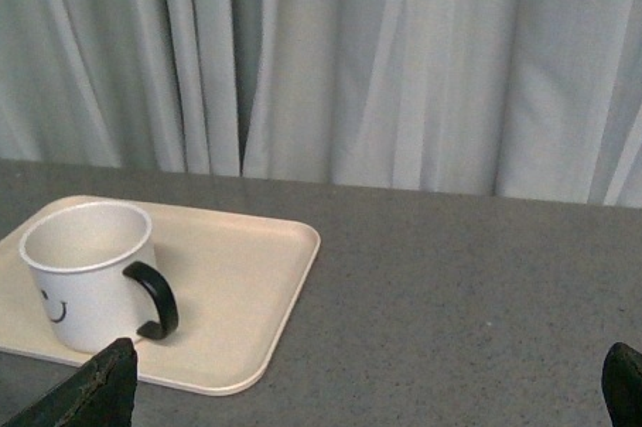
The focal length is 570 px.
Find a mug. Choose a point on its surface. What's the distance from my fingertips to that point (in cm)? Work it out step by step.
Where the fingertips would meet: at (368, 358), depth ≈ 10.0 cm
Mug: at (86, 252), depth ≈ 45.8 cm
Ahead = object depth − fingertip depth = 45.8 − 10.0 = 35.8 cm
Right of the fingertips ≈ -20.1 cm
Down from the fingertips ≈ -0.6 cm
Total distance = √(ahead² + right² + down²) = √(35.8² + (-20.1)² + (-0.6)²) = 41.1 cm
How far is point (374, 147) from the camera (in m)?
0.64
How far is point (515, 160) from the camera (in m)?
0.61
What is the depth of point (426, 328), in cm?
46.3
